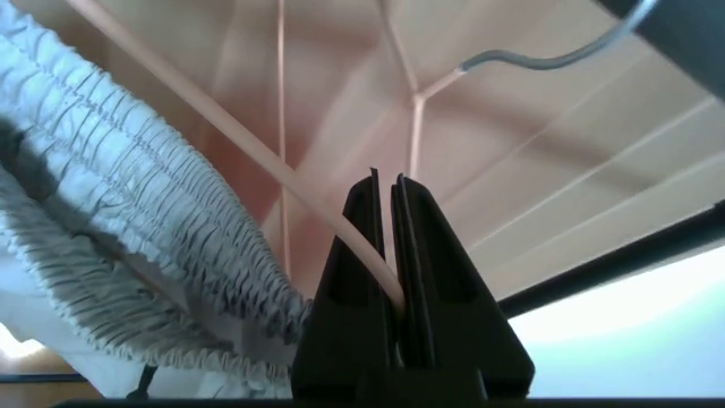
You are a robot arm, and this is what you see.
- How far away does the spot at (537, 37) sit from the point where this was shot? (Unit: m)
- 0.348 m
